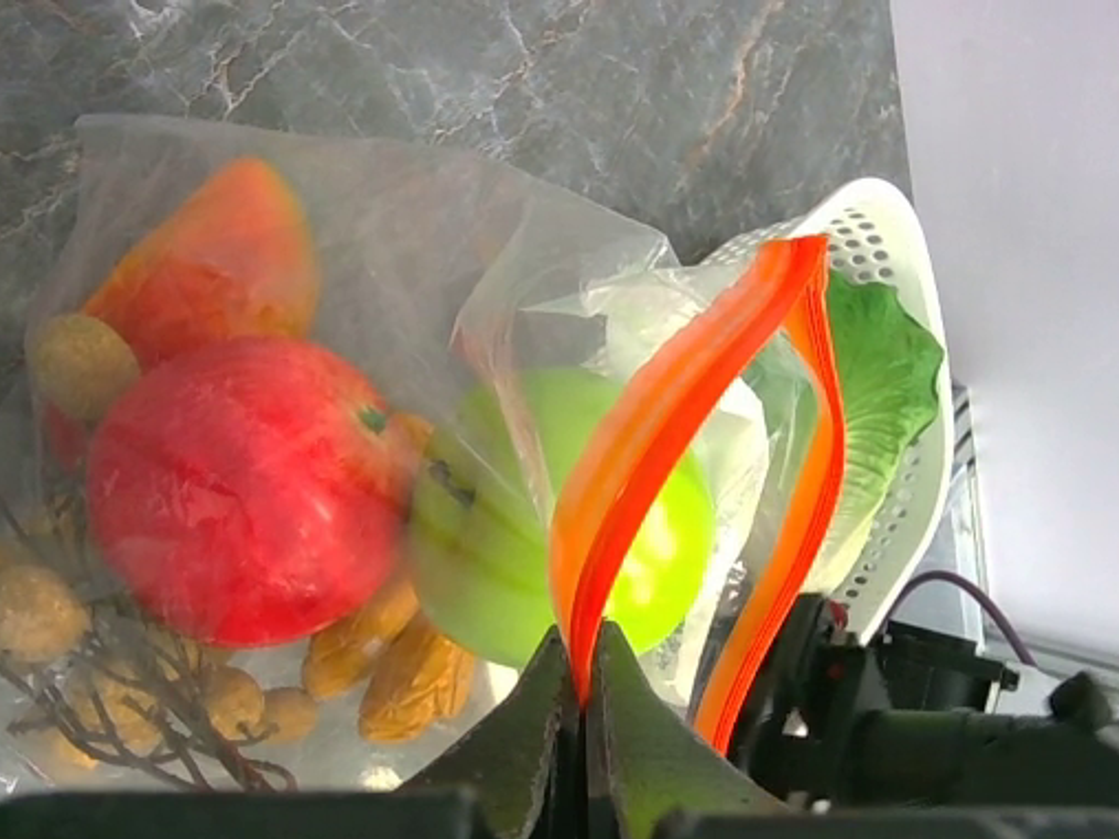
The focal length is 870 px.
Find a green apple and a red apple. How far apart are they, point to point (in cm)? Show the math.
Green apple: at (474, 527), depth ≈ 23.5 cm
Red apple: at (243, 467), depth ≈ 21.7 cm
Difference across the image ≈ 5.8 cm
Depth difference = 23.5 - 21.7 = 1.8 cm
Distance = sqrt(difference across the image^2 + depth difference^2) = sqrt(5.8^2 + 1.8^2) = 6.1 cm
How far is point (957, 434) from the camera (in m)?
0.736
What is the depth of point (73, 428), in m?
0.272
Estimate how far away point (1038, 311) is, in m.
0.661
